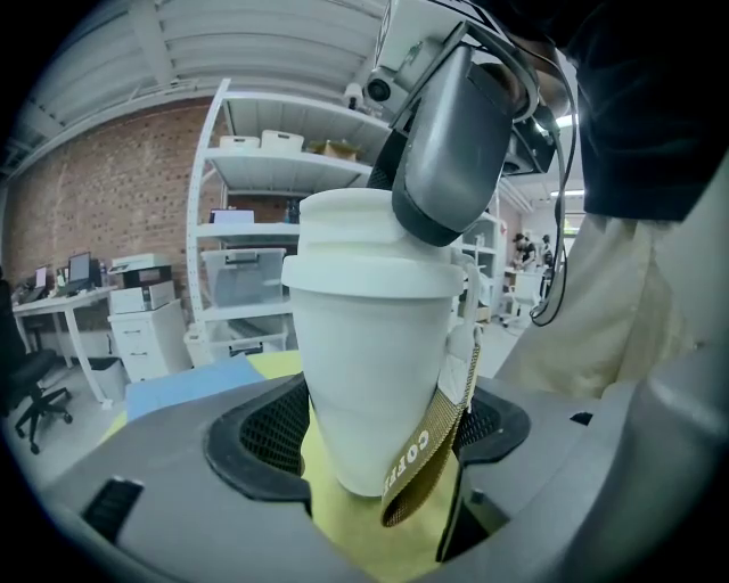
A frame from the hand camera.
Please verify whether the lens is less than 7.8 cm from the tall white plastic bottle at (x=367, y=342). True or false? -> true
Which sits further from the lens, the spot at (x=256, y=331) or the spot at (x=220, y=261)? -> The spot at (x=256, y=331), it's more distant.
How distant is the spot at (x=477, y=187) from the tall white plastic bottle at (x=367, y=342)? (in centimeters) -> It comes to 6.1 cm.
Looking at this photo, what's the depth of the spot at (x=383, y=403)? (in centimeters) -> 6.3 cm.
camera to the spot at (x=334, y=233) distance pls
(in centimeters) -> It's about 5.4 cm away.
